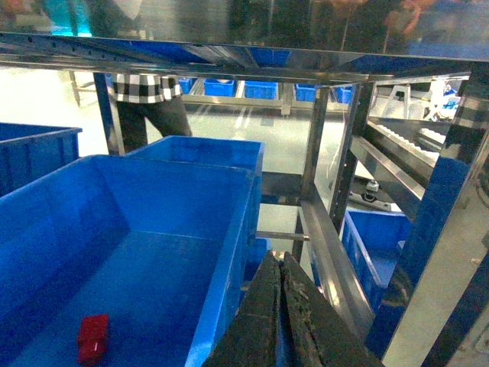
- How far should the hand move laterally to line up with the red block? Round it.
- 20 cm to the left, roughly.
